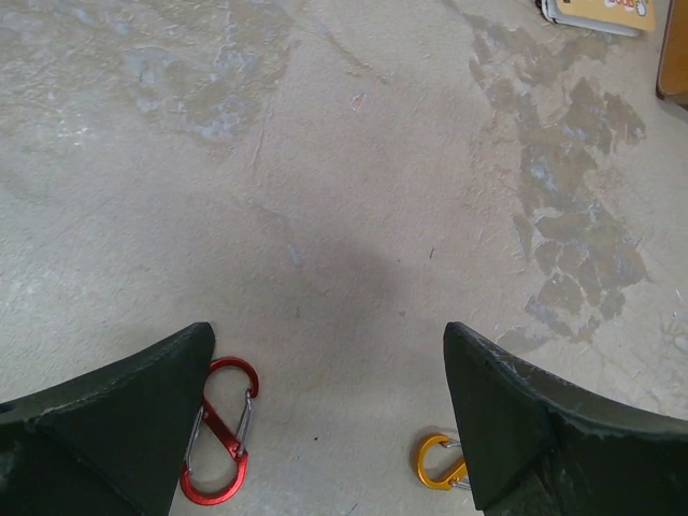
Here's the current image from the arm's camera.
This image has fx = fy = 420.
Q1. Suppose each object is pasted where the other one was. Is the orange S-clip at column 441, row 462 now to the left or right of the red S-clip at column 218, row 429?
A1. left

Q2. If the camera were pointing due north, would the red S-clip at column 218, row 429 be east or west of the orange S-clip at column 441, row 462?
A2. west

